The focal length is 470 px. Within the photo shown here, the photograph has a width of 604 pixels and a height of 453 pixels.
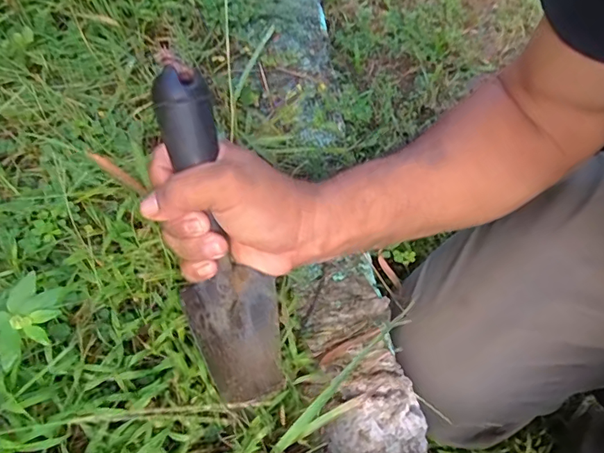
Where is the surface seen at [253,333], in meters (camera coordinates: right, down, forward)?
(-0.035, 0.077, 0.341)

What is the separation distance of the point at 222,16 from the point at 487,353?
410 millimetres

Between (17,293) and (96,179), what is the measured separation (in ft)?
0.473

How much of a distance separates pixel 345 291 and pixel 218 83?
23.0cm

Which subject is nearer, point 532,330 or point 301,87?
point 532,330

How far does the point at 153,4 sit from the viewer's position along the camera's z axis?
45.3 centimetres

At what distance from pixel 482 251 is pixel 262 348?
205mm

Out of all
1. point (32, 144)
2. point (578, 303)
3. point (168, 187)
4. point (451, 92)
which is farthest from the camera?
point (451, 92)

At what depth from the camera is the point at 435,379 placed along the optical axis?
376mm

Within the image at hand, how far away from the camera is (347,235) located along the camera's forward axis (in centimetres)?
31.3

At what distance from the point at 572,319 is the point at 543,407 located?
3.63 inches

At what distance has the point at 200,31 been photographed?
478 mm

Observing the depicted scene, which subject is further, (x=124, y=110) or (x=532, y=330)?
(x=124, y=110)

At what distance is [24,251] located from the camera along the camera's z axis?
0.368m

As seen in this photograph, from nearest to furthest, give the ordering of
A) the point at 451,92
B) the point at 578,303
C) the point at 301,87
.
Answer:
the point at 578,303, the point at 301,87, the point at 451,92

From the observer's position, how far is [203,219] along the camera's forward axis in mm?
287

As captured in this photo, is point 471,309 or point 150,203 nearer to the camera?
point 150,203

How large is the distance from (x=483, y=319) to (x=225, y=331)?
0.205 meters

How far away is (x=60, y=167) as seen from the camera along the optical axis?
406 mm

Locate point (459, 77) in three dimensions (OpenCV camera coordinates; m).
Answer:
(0.298, -0.282, 0.894)

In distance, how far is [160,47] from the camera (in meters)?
0.472

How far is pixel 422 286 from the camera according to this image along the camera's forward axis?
43.1 centimetres

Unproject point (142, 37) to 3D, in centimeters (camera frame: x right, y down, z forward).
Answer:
(-15.4, -18.3, 45.7)
